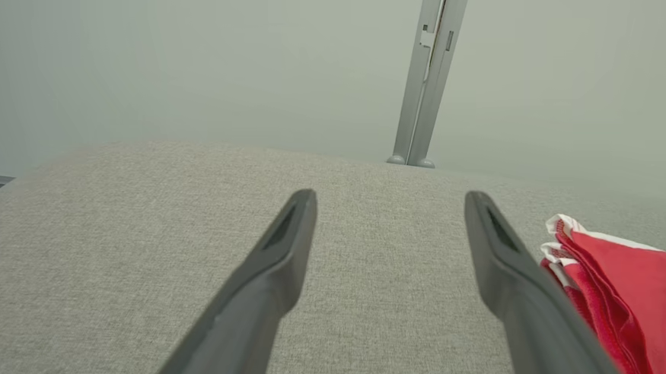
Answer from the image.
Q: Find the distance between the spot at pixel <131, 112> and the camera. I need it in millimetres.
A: 771 millimetres
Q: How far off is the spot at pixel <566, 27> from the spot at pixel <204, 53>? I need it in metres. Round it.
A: 0.66 metres
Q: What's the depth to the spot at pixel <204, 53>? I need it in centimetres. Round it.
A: 70 centimetres
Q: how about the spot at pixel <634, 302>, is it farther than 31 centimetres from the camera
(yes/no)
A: no
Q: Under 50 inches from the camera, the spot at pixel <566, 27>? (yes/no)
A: yes
